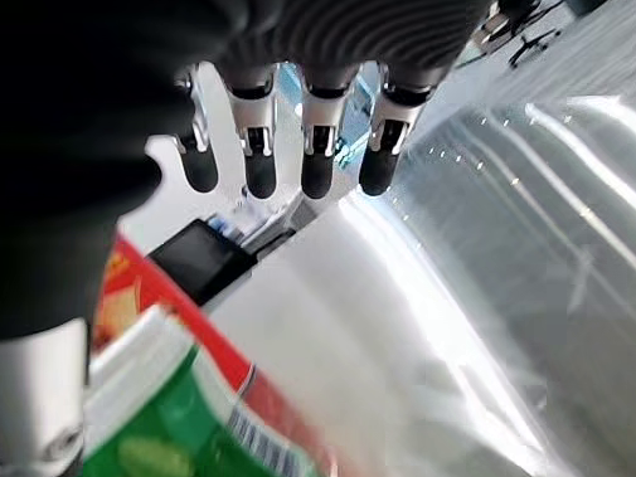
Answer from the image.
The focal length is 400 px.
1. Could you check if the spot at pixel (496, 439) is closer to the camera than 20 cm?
No
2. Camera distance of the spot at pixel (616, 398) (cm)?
23.1 cm
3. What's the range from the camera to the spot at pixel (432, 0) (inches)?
3.0 in
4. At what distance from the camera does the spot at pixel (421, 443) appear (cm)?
25.2 cm
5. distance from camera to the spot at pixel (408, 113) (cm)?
14.2 cm
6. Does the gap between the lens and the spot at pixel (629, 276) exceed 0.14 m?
Yes
